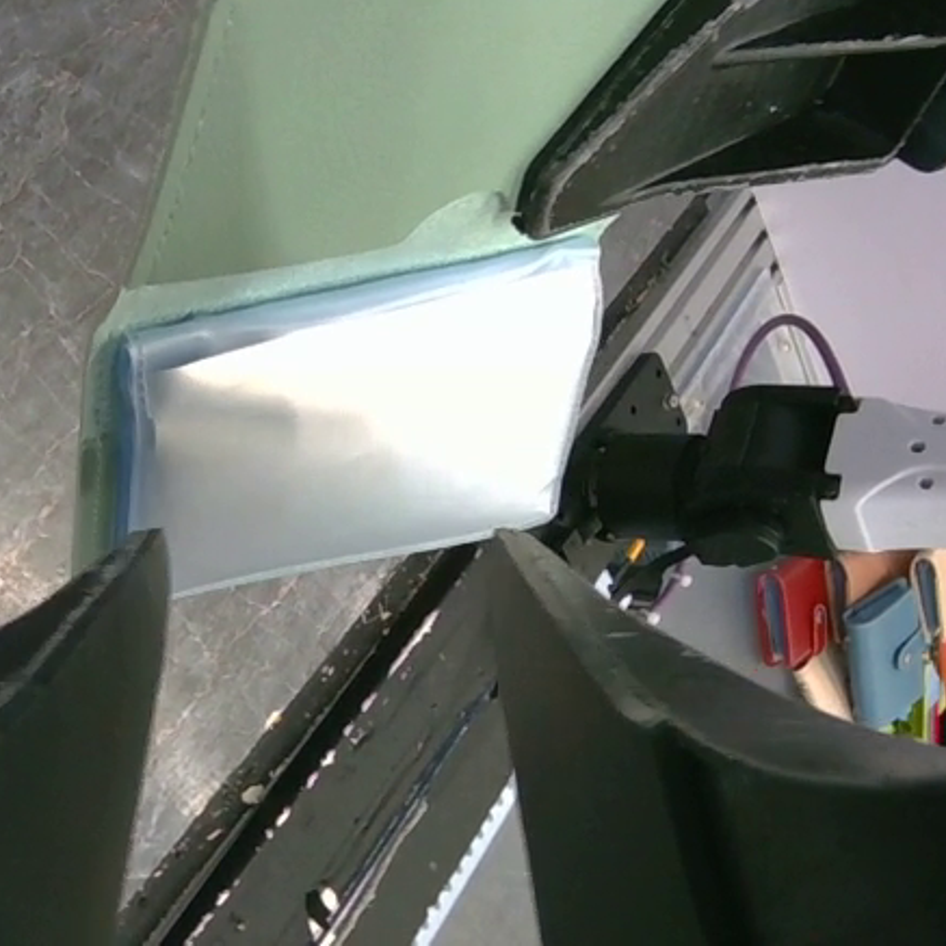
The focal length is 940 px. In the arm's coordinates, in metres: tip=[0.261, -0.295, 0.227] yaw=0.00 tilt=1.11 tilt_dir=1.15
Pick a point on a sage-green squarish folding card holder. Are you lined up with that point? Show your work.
Sage-green squarish folding card holder: pixel (416, 27)
Spot straight below the gripper: (263, 542)
Error right in the picture ≈ -0.024 m (measured in the arm's xy plane; from this camera angle, the point appears right of the landing spot)
Error up in the picture ≈ 0.059 m
Picture right, in the arm's axes = (cos(yaw), sin(yaw)) = (cos(0.00), sin(0.00)) = (1.000, 0.000)
Picture up, in the arm's axes = (-sin(yaw), cos(yaw)) = (0.000, 1.000)
Move = error right × picture right + error up × picture up = -0.024 × (1.000, 0.000) + 0.059 × (0.000, 1.000) = (-0.024, 0.059) m
New position = tip + move = (0.261, -0.295) + (-0.024, 0.059) = (0.237, -0.236) m
Length of the move = √((-0.024)² + 0.059²) = 0.064 m
Lined up (within 0.02 m)? 0.064 ≥ 0.02, so no
